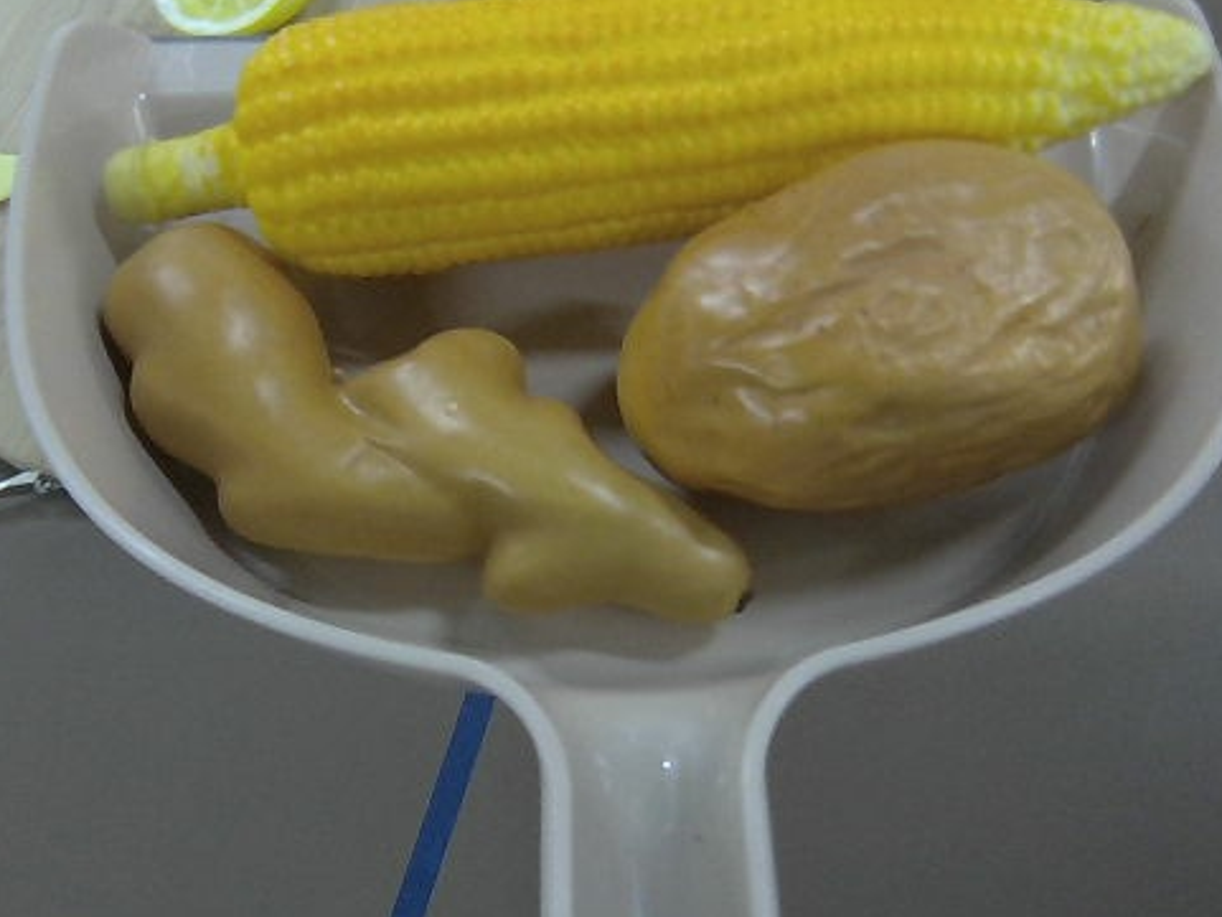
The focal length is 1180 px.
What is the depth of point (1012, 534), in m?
0.203
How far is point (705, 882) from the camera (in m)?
0.155
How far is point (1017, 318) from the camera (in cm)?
18.2
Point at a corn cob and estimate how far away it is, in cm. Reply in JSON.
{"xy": [605, 113], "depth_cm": 19.7}
